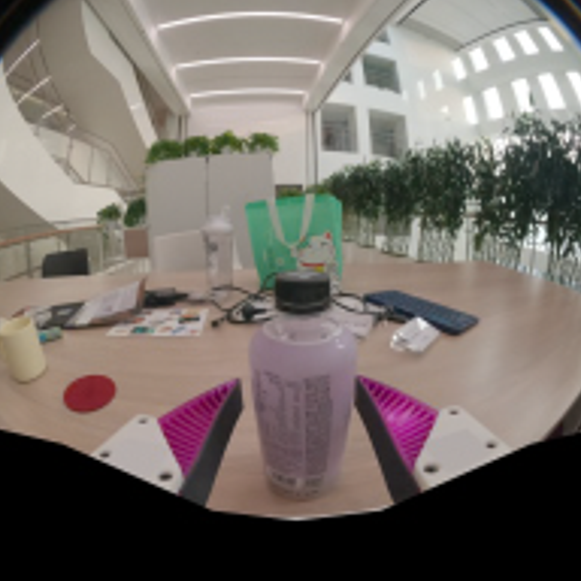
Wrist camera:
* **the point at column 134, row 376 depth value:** 31.4 cm.
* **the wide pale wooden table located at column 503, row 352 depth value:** 32.8 cm.
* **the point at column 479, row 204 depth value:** 227.0 cm.
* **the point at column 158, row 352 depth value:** 39.1 cm.
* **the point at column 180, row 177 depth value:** 283.5 cm.
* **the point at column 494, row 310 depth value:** 52.1 cm.
